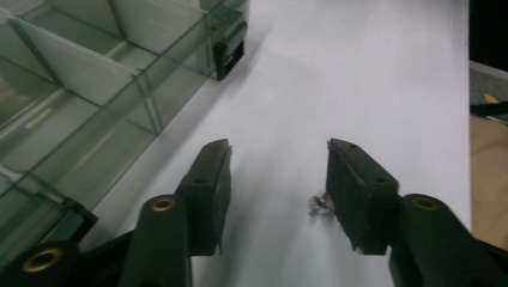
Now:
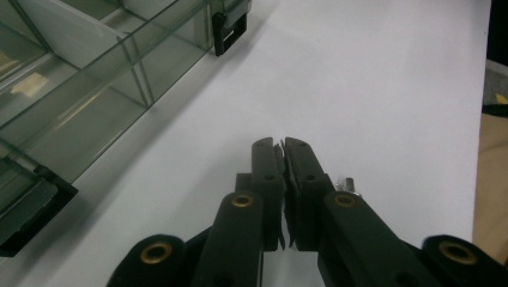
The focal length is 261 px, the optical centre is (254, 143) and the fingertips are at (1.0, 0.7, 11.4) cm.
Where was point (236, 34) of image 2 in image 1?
[235, 58]
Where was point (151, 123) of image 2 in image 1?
[161, 149]
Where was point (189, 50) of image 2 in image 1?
[193, 77]
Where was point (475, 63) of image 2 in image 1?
[459, 71]
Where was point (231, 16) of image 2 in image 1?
[231, 44]
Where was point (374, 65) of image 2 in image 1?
[365, 78]
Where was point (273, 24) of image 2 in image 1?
[269, 47]
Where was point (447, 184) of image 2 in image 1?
[443, 189]
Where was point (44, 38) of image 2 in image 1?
[57, 75]
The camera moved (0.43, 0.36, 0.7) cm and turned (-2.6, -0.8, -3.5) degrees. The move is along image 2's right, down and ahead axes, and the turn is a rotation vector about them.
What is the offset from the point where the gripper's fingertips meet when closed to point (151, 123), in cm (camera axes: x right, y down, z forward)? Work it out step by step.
Same point in image 1: (161, 149)
Lens distortion: small
With the camera's turn undone = (161, 149) rotated by (2.6, 0.8, 3.5) degrees = (165, 132)
Shift in x = 165 - 151 = 14 px
Pixels from centre = 165 - 254 = -89 px
Depth = (focal length * move right - pixels from centre * move ahead) / shift = (261 * 0.43 - (-89) * 0.7) / 14 = (112.23 - (-62.3)) / 14 = 174.53 / 14 = 12.5 cm
Right of the camera = (x - centre x) * depth / focal length = (151 - 254) * 12.5 / 261 = -4.9 cm
Down from the camera = (y - centre y) * depth / focal length = (123 - 143) * 12.5 / 261 = -1.0 cm
From the fingertips = (right, down, depth) - fingertips = (-4.9, -1.0, 12.5) - (1.0, 0.7, 11.4) = (-5.9, -1.7, 1.1) cm
If I closed now, would that point be between the fingertips? no
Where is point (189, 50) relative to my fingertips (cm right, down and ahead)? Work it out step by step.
Same point in image 1: (193, 77)
Lens distortion: small, but there's too little parallax to triangulate reliably
Depth: about 12.5 cm
Right of the camera = (x - centre x) * depth / focal length = (189 - 254) * 12.5 / 261 = -3.1 cm
Down from the camera = (y - centre y) * depth / focal length = (50 - 143) * 12.5 / 261 = -4.5 cm
From the fingertips = (right, down, depth) - fingertips = (-3.1, -4.5, 12.5) - (1.0, 0.7, 11.4) = (-4.1, -5.2, 1.1) cm
If I closed now, would that point be between the fingertips? no
